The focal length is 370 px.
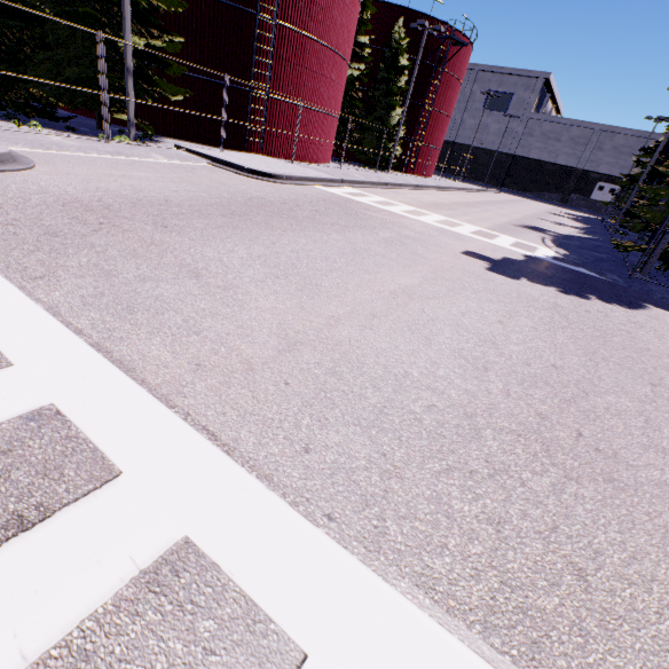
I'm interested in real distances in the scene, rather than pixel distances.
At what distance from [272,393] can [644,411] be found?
4.26 metres

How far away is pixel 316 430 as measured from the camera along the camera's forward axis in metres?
2.82

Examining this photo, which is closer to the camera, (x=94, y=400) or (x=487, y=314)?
(x=94, y=400)

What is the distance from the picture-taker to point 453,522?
7.73ft

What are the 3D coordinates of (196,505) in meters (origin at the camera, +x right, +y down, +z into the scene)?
(-0.79, 0.98, 2.06)

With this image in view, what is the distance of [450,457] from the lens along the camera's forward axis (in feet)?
9.46

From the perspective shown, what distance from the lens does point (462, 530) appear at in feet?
7.61

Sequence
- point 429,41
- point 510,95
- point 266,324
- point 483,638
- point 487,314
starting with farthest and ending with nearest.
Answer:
point 510,95 → point 429,41 → point 487,314 → point 266,324 → point 483,638

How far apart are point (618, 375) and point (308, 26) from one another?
22.6m

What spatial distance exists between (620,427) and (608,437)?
33 cm

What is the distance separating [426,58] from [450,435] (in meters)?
40.3

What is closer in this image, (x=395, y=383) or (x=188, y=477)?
(x=188, y=477)

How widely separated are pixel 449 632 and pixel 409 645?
0.76 ft

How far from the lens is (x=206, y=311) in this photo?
13.4 feet

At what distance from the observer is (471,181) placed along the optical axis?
63.2 m

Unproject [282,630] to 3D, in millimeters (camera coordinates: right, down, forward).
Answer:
(-238, 1349, 1639)

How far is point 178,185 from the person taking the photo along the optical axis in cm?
971

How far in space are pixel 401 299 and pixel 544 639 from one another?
4425 millimetres

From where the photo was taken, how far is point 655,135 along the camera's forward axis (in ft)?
164

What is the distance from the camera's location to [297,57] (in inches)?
777

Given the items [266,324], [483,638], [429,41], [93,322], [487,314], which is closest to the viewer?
[483,638]

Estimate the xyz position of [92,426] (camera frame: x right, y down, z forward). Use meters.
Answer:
(-1.60, 0.61, 2.38)
